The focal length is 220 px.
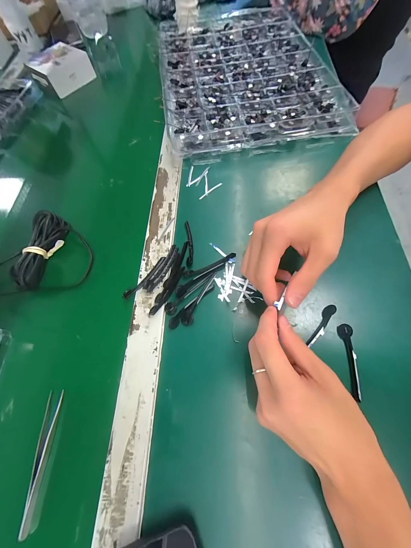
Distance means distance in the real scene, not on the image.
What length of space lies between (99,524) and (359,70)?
111.9 centimetres

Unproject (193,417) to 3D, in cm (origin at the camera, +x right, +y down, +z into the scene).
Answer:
(-1.2, 14.5, 22.2)

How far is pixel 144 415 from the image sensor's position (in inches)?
8.80

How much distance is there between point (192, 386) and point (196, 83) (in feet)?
1.727

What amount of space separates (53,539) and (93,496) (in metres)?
0.091

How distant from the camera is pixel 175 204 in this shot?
0.337 metres

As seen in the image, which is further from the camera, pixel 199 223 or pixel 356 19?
pixel 356 19

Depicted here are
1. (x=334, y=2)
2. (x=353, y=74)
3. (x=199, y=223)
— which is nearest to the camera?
(x=199, y=223)

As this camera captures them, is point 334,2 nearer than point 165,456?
No

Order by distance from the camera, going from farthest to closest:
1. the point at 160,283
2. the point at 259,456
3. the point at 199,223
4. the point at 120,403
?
the point at 199,223, the point at 160,283, the point at 120,403, the point at 259,456

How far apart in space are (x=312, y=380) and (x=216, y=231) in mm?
208

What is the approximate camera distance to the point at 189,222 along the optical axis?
0.318 metres

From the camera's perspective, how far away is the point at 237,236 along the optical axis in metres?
0.306

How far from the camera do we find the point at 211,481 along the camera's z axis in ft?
0.657

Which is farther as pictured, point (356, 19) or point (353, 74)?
point (353, 74)

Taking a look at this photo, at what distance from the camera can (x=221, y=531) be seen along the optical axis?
18.4cm

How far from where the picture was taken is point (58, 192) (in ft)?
3.638

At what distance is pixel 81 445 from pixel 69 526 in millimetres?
155

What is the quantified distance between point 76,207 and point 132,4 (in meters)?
0.852

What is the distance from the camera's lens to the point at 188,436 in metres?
0.216

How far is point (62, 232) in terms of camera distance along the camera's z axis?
0.321 metres

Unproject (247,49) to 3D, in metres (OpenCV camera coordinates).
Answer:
(0.088, -0.471, 0.461)

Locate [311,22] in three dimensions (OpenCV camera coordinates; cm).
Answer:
(23.8, -56.5, 49.4)
